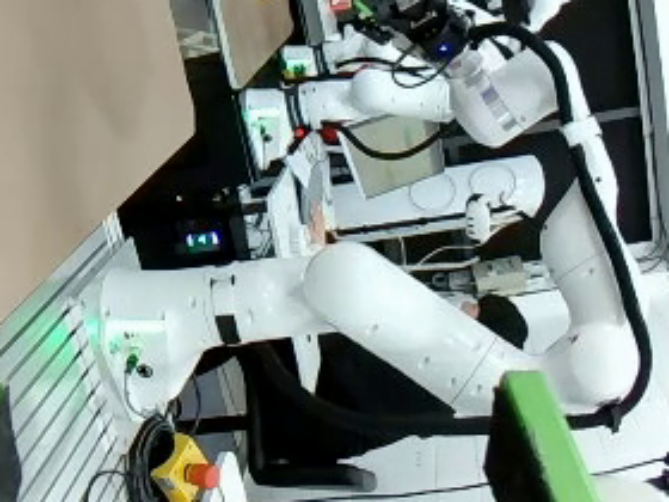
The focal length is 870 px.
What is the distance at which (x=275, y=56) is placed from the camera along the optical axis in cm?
265.0

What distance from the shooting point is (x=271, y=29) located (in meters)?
2.48

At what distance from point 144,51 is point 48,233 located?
0.40 m

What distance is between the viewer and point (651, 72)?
395.5cm

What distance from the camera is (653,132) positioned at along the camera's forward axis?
4070mm

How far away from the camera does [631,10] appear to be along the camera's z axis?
3943mm

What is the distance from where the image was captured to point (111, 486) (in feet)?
3.60

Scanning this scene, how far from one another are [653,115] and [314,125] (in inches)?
94.99

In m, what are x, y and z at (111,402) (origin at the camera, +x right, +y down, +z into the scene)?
(-0.295, 0.207, 1.125)

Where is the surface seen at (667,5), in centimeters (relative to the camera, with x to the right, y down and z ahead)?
(157.7, -110.3, 374.2)

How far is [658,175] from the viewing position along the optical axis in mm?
4161

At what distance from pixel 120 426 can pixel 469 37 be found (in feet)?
2.38

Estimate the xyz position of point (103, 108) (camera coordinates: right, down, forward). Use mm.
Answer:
(-249, -152, 906)

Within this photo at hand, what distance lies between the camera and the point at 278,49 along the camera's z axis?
8.523ft

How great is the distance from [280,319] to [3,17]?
55.7 cm

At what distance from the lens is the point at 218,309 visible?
3.649 ft
